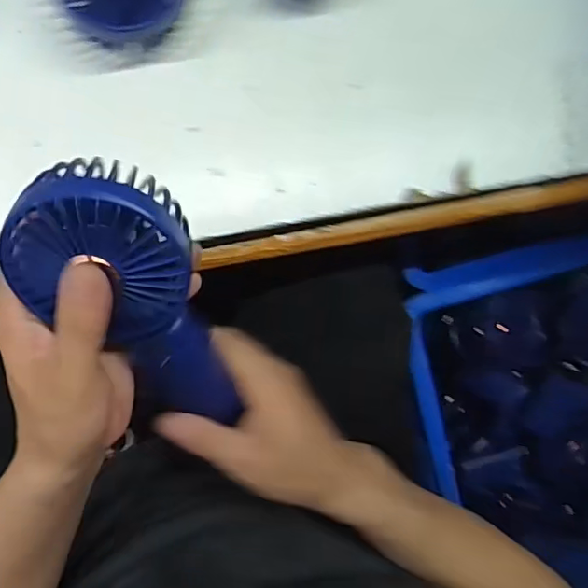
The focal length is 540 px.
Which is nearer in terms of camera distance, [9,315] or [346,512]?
[9,315]

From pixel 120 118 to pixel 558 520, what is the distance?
86.5 cm

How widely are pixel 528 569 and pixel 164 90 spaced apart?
1.356ft

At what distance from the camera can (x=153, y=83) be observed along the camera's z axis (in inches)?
14.25

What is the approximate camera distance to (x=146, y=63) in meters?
0.360

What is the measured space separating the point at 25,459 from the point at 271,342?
314 millimetres

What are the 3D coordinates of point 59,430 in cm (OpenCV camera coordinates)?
(-11.6, 6.7, 24.9)

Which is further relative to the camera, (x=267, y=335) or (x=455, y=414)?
(x=455, y=414)

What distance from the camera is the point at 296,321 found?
547 mm

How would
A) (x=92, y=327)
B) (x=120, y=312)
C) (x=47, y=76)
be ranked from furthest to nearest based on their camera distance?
(x=47, y=76) > (x=120, y=312) > (x=92, y=327)

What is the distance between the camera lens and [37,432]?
252 millimetres

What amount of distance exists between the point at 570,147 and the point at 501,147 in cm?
4.5

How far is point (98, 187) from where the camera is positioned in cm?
22.5

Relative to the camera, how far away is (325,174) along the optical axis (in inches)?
15.37

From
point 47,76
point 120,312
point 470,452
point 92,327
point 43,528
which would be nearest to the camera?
point 92,327

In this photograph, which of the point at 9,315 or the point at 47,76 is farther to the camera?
the point at 47,76

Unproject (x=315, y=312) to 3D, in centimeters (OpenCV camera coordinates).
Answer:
(1.9, 1.9, 53.7)

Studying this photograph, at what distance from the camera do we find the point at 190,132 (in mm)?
368

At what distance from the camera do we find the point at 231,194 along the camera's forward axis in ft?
1.210

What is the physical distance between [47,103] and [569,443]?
2.335 feet

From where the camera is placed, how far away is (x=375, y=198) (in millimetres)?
397

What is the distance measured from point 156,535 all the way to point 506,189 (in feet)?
1.153

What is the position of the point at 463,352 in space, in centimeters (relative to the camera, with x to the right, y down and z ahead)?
(19.8, 7.2, 67.8)
